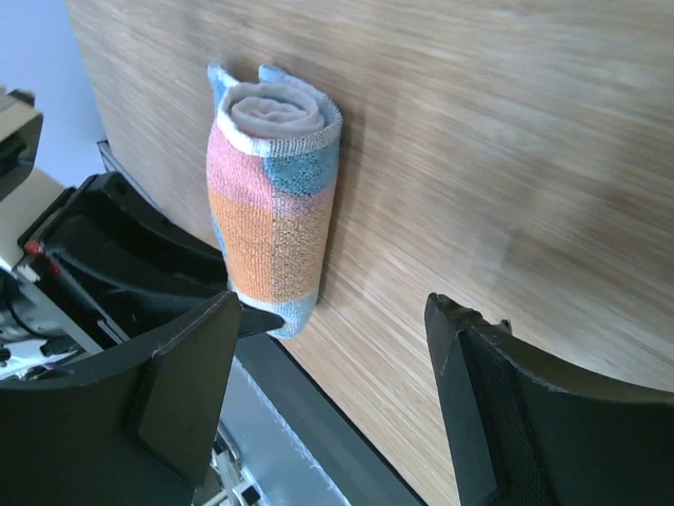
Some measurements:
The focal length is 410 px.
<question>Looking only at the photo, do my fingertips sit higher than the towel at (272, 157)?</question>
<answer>no</answer>
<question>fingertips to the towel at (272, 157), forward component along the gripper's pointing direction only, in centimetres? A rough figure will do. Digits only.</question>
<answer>5</answer>
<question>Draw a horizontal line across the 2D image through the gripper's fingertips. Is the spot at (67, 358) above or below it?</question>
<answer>below</answer>
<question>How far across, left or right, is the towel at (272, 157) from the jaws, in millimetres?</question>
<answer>left: 24</answer>
